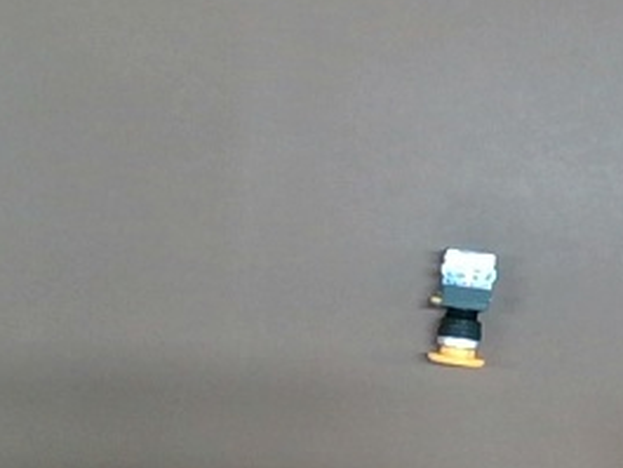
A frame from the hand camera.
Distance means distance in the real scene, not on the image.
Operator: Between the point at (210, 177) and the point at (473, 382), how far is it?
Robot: About 228 mm
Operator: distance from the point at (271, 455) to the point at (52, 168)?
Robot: About 246 mm
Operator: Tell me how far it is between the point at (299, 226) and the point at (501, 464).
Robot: About 216 mm
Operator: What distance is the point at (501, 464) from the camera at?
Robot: About 614 mm
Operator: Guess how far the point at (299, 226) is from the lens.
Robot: About 630 mm
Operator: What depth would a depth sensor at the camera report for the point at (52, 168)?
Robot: About 649 mm
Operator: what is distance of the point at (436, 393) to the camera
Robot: About 619 mm
